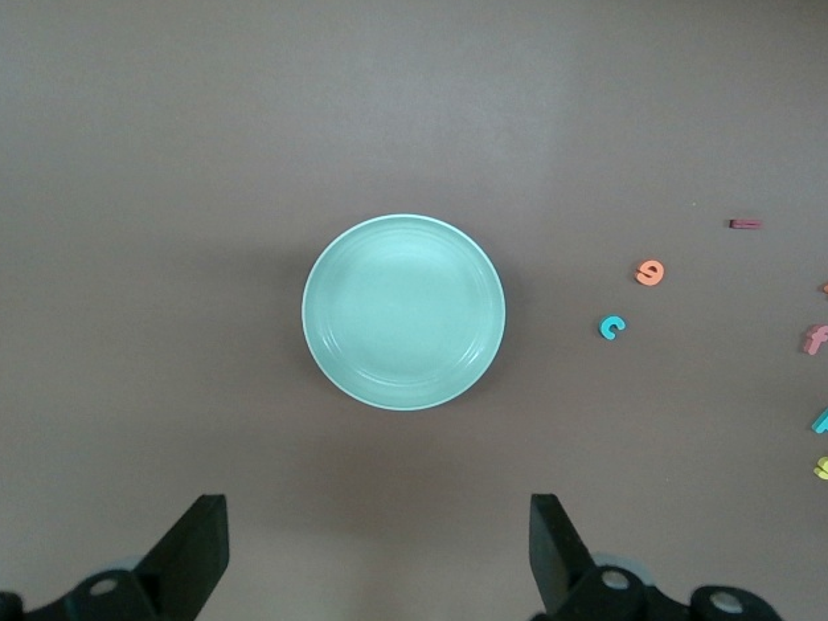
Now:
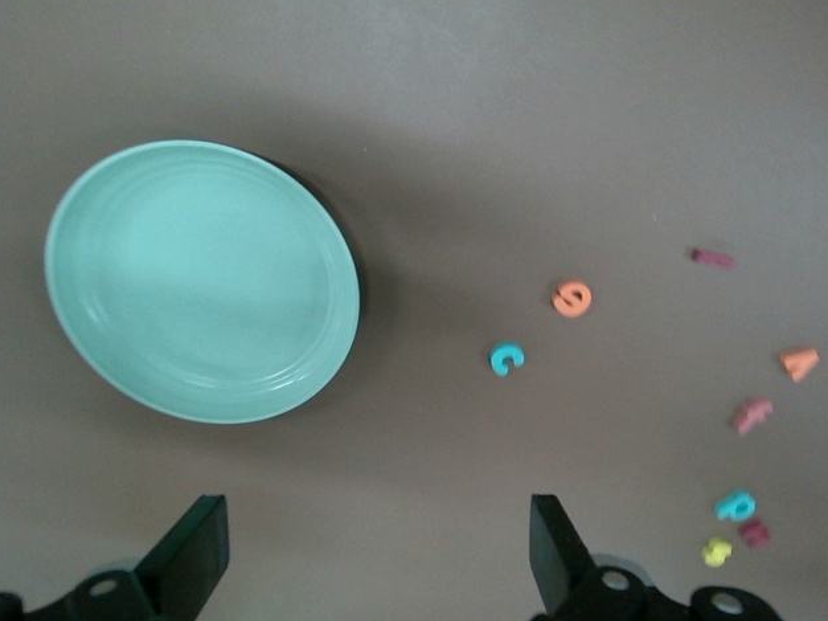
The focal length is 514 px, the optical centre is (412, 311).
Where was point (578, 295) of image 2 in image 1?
[654, 269]
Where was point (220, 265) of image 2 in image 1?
[404, 296]
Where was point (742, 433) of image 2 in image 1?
[813, 354]
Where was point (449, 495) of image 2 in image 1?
[590, 449]
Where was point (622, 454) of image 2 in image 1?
[719, 390]
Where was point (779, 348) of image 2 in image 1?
[820, 282]
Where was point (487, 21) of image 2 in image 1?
[553, 107]
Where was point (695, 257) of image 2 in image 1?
[732, 225]
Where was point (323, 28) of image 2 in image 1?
[453, 133]
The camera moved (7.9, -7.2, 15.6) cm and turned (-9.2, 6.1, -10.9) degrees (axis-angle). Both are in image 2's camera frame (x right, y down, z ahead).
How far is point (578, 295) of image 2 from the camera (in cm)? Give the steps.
Match in image 1: (654, 269)
Lens distortion: small
Without the rotation = (654, 269) rotated by (9.2, -6.1, 10.9) degrees = (605, 229)
Parallax in y = 229 - 295 = -66 px
Pixels from centre = 229 - 311 = -82 px
Depth = (focal length * move down - pixels from centre * move ahead) / parallax = (514 * (-7.2) - (-82) * 15.6) / (-66) = (-3700.8 - (-1279.2)) / (-66) = -2421.6 / (-66) = 36.7 cm
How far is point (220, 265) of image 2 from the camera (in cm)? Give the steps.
Match in image 1: (404, 296)
Lens distortion: small
Without the rotation = (404, 296) rotated by (9.2, -6.1, 10.9) degrees = (360, 206)
Parallax in x = 360 - 220 = 140 px
Pixels from centre = 360 - 412 = -52 px
Depth = (focal length * move right - pixels from centre * move ahead) / parallax = (514 * 7.9 - (-52) * 15.6) / 140 = (4060.6 - (-811.2)) / 140 = 4871.8 / 140 = 34.8 cm
